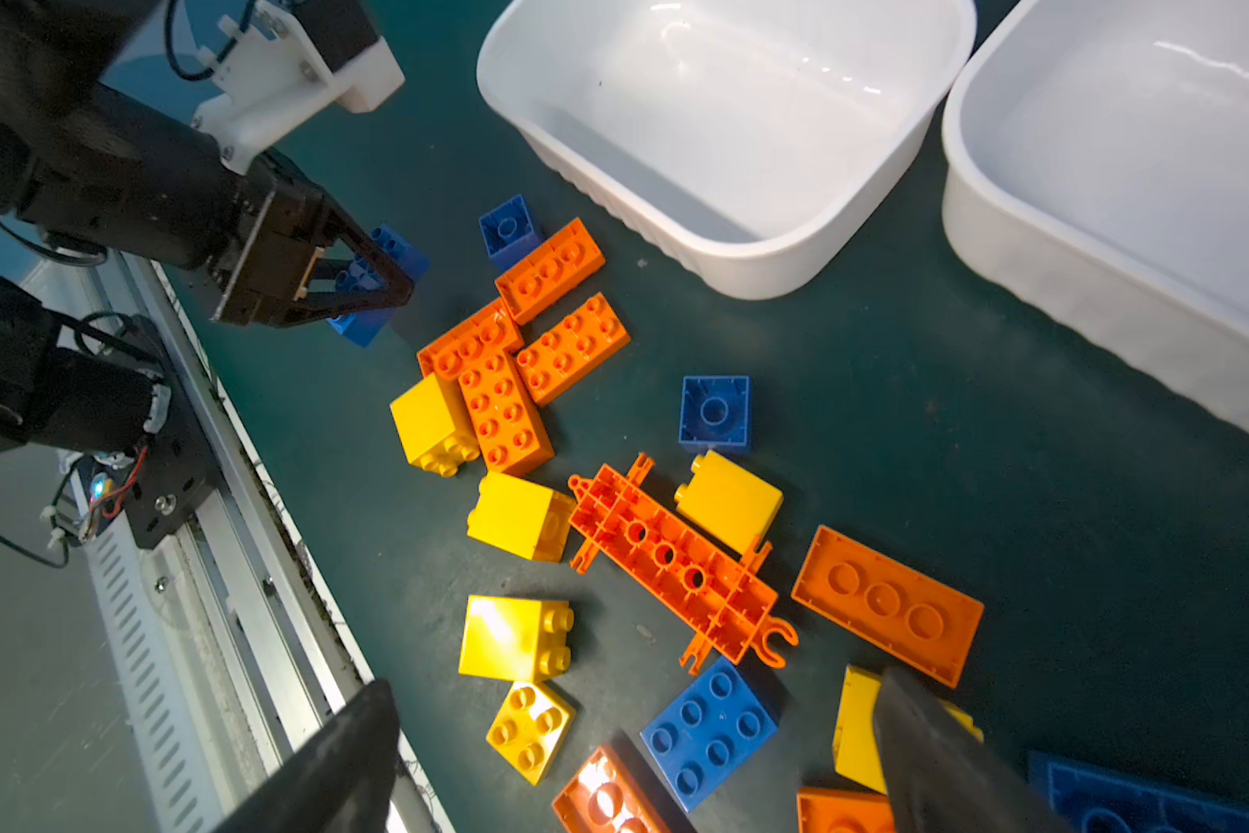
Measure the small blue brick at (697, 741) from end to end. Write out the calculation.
Physical size ~ 4.8 cm
Edges: (663, 774), (751, 691)
Apparent size = sqrt((751 - 663)**2 + (774 - 691)**2) = 121 px
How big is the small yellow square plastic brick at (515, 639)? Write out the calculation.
Physical size ~ 4.7 cm
Edges: (463, 635), (565, 643)
Apparent size = sqrt((565 - 463)**2 + (643 - 635)**2) = 102 px
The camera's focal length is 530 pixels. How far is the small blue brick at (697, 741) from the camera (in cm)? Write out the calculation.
Depth = focal length * physical size / apparent size = 530 * 4.8 / 121 = 21.0 cm
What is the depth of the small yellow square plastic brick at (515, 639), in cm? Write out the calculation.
Depth = focal length * physical size / apparent size = 530 * 4.7 / 102 = 24.4 cm
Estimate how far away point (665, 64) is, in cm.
35.1
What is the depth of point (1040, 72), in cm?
24.9
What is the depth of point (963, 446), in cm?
23.2
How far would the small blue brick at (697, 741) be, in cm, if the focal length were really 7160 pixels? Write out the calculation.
Depth = focal length * physical size / apparent size = 7160 * 4.8 / 121 = 284.0 cm
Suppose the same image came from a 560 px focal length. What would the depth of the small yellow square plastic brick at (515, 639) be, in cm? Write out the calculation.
Depth = focal length * physical size / apparent size = 560 * 4.7 / 102 = 25.8 cm
